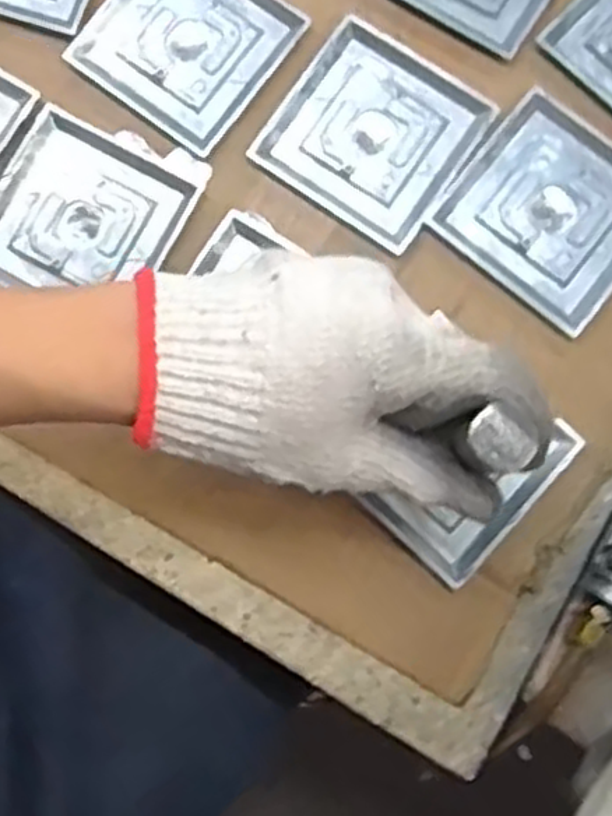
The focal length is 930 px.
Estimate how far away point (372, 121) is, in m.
0.459
